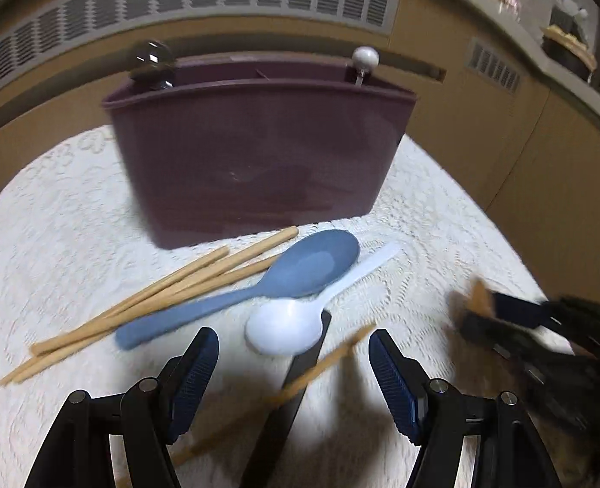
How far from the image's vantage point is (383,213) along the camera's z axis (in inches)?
8.81

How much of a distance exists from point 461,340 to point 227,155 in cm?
19.0

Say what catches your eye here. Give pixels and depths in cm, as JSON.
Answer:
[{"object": "shiny metal spoon", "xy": [149, 62], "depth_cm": 12.7}, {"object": "white-knobbed utensil", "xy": [365, 57], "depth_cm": 16.6}, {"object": "white spoon", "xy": [287, 326], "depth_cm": 13.8}, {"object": "purple caddy", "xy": [256, 163], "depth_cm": 14.3}, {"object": "single chopstick", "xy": [317, 370], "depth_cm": 12.9}, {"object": "blue spoon", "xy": [291, 270], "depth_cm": 16.0}]

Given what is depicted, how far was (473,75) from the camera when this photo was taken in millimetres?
374

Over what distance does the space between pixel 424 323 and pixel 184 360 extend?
14.7 cm

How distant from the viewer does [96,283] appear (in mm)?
139

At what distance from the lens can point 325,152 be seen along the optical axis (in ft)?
0.503

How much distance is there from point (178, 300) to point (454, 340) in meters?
0.181

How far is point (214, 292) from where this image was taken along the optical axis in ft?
0.500

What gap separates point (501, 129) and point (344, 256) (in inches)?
28.56

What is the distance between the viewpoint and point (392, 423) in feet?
0.372

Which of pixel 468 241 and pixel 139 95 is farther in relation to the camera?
pixel 468 241

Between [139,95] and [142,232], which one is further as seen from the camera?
[142,232]

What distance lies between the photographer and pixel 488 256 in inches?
8.32

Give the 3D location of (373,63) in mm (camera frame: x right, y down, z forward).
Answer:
(59, -145, 170)

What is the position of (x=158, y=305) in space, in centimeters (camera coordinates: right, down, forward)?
(-8.2, 3.5, 13.5)

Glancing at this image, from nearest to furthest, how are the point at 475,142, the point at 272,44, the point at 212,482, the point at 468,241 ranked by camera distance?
1. the point at 212,482
2. the point at 468,241
3. the point at 272,44
4. the point at 475,142

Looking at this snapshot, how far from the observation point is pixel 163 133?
0.354ft
